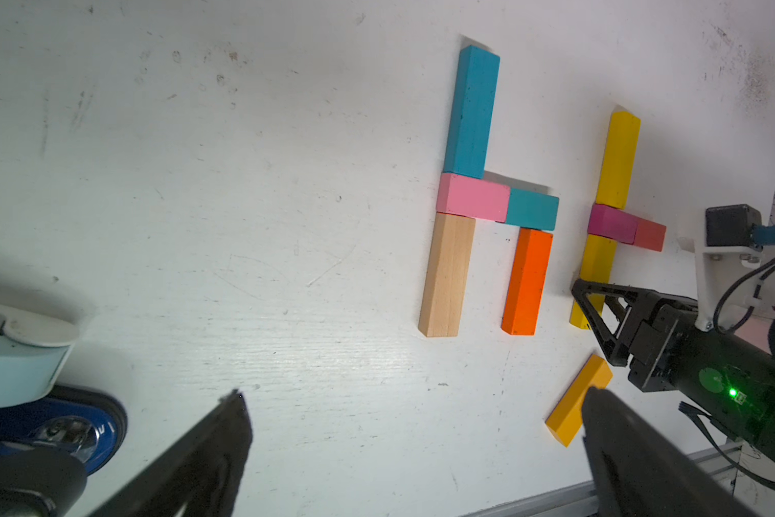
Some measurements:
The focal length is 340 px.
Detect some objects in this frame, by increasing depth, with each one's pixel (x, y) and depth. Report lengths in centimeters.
- blue wooden block: [473, 104], 25.8 cm
- pink wooden block: [465, 196], 26.3 cm
- natural wood block: [446, 279], 26.5 cm
- blue wooden block: [526, 209], 29.5 cm
- orange wooden block: [533, 250], 30.5 cm
- pink wooden block: [606, 221], 34.8 cm
- red wooden block: [649, 234], 38.8 cm

